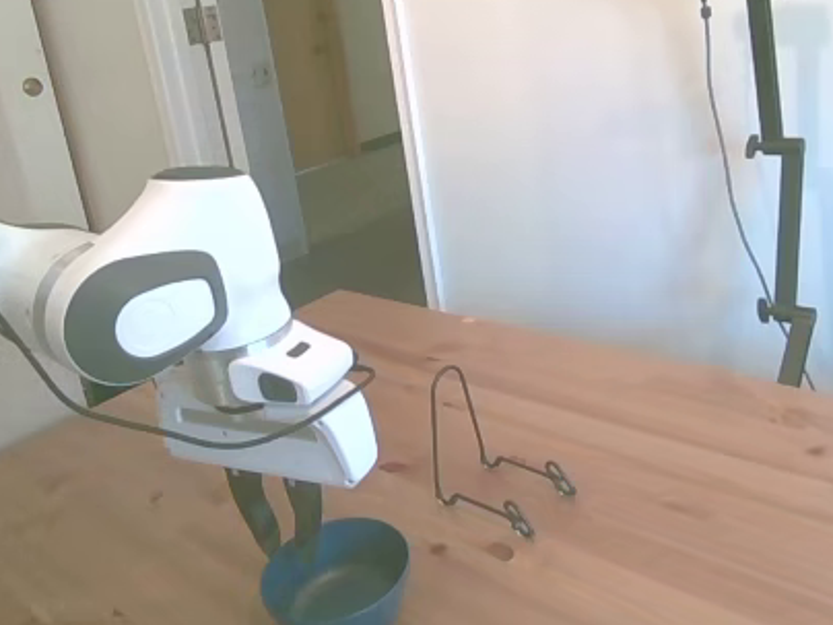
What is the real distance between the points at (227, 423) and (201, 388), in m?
0.056
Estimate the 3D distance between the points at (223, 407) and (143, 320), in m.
0.138
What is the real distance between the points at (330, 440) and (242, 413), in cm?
7.7
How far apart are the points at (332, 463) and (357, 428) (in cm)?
3.3
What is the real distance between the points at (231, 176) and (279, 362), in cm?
14.3
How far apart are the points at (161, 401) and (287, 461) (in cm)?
12.8
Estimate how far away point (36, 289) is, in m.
0.551
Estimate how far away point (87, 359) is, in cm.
51.9
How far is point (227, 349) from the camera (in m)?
0.606
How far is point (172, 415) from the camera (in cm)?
68.7
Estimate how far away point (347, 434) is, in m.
0.611
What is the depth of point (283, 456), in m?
0.644
